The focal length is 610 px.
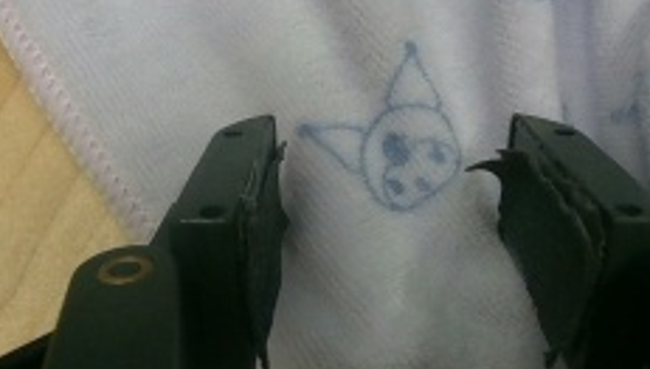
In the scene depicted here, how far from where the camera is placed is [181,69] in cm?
10.9

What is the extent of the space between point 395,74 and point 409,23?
0.033 feet

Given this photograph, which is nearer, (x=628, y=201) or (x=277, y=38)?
(x=628, y=201)

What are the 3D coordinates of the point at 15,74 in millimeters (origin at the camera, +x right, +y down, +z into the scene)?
(-59, -21, 118)

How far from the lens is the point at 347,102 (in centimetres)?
10.3

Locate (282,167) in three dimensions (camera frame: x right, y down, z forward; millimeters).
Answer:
(-7, -3, 102)

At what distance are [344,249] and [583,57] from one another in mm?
54

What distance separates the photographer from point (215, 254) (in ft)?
0.239

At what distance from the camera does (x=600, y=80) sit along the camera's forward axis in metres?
0.102

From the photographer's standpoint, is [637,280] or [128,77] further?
[128,77]

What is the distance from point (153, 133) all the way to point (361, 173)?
3.6 cm

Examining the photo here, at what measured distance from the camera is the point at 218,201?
7.6 centimetres

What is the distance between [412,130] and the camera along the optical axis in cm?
10.1

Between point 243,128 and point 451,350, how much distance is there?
0.152 ft

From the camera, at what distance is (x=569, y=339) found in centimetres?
7.8

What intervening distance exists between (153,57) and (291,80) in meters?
0.026

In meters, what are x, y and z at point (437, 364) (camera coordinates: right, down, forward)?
(0.017, 0.026, 0.089)

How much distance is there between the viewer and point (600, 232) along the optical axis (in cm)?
7.2

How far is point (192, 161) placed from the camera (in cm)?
10.4

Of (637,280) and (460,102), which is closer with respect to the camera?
(637,280)
